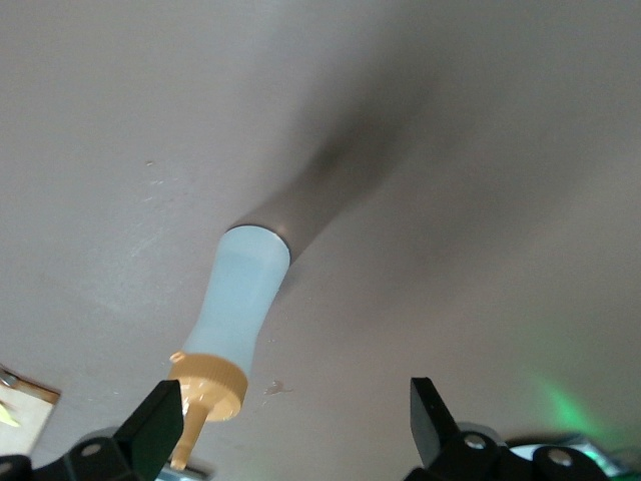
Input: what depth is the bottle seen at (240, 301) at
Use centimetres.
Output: Roughly 30.5 cm from the viewpoint.
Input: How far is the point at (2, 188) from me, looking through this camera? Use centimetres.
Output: Its depth is about 36.1 cm.
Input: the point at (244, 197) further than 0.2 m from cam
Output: Yes.
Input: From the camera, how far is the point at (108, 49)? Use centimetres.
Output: It's roughly 27.7 cm from the lens.
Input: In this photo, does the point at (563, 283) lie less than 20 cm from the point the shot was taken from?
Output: No.
